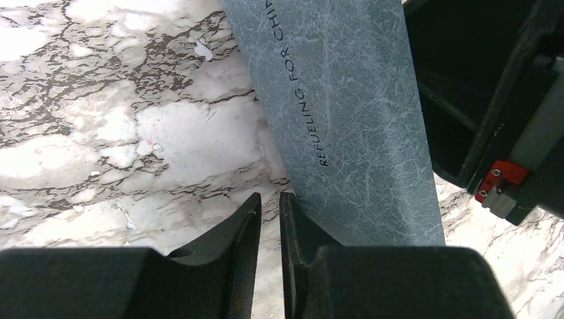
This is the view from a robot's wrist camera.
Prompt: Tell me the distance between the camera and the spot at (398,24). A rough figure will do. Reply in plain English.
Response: In camera coordinates, the spot at (398,24) has a depth of 8 cm.

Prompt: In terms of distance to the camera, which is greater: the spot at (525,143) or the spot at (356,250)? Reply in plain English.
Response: Of the spot at (525,143) and the spot at (356,250), the more distant from the viewpoint is the spot at (525,143).

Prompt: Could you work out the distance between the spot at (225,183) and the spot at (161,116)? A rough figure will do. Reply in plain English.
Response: distance from the spot at (225,183) to the spot at (161,116) is roughly 5 cm

